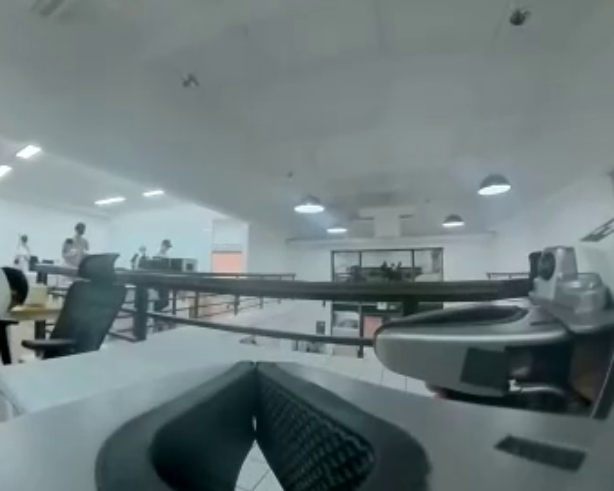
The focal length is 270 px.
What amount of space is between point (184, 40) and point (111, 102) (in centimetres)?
109.6

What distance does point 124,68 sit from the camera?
7.746 ft

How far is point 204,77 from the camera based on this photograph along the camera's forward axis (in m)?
2.971

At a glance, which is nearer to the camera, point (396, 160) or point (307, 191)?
point (396, 160)

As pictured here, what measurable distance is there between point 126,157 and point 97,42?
138.3 centimetres

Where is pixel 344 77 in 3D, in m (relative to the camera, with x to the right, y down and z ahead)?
(0.542, -2.140, 3.188)

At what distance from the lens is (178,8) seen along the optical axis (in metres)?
1.938

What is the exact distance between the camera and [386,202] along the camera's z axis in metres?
5.977

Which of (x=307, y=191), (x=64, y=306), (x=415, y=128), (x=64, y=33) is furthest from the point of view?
(x=307, y=191)

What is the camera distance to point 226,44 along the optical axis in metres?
2.525

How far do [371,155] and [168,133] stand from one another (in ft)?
11.832

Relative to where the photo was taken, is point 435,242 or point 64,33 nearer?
point 64,33

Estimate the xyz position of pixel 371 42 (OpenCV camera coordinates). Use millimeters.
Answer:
(814, -2263, 2668)

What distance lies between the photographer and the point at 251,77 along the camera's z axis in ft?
10.111

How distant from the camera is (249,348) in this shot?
102.4 centimetres

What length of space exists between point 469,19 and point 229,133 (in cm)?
378.9

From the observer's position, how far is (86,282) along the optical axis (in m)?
1.258

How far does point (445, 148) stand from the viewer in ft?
15.434

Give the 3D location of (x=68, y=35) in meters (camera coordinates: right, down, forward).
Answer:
(-2.319, -2.136, 1.638)

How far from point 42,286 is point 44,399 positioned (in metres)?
1.396

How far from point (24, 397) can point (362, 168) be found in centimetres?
575.3

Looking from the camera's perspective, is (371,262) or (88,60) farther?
(371,262)

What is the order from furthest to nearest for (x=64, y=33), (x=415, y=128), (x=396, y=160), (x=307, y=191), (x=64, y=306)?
(x=307, y=191) → (x=396, y=160) → (x=415, y=128) → (x=64, y=33) → (x=64, y=306)
